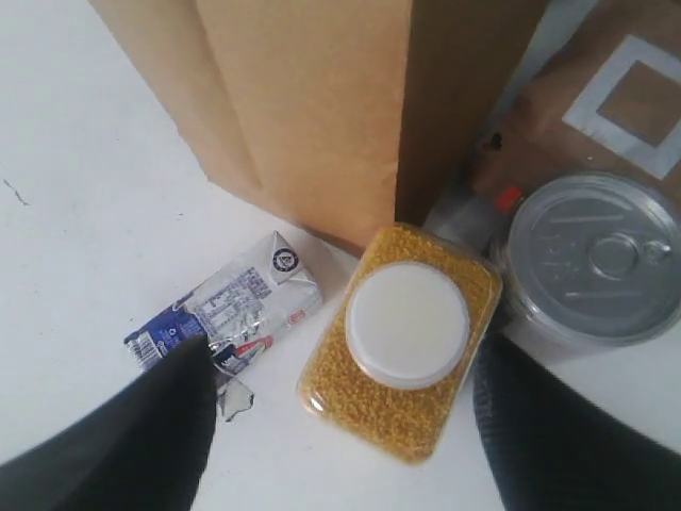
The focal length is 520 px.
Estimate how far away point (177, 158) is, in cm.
38.1
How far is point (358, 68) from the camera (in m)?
0.157
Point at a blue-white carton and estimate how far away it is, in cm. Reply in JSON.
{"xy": [229, 309], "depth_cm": 28.6}
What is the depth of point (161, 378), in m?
0.094
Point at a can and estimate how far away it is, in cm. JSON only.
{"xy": [591, 261], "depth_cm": 21.7}
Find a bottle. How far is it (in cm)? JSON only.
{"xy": [401, 341], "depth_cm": 16.8}
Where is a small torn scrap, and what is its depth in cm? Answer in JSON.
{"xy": [235, 395], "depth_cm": 31.9}
